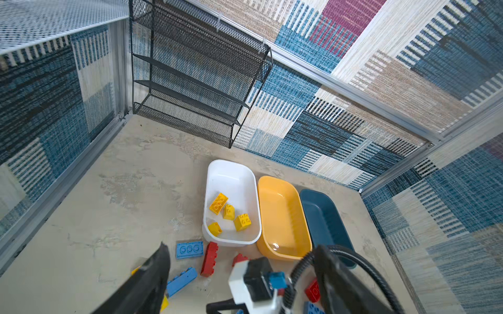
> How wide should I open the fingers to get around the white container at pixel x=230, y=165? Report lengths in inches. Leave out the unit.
6.5
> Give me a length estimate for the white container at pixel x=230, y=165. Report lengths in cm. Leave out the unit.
25.5
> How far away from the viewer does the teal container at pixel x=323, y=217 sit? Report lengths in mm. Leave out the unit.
683
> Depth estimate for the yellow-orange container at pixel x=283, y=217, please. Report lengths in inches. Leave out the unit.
23.7
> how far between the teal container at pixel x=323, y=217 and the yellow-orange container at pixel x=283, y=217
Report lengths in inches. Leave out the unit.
7.7
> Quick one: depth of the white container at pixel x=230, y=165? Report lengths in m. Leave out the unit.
0.608
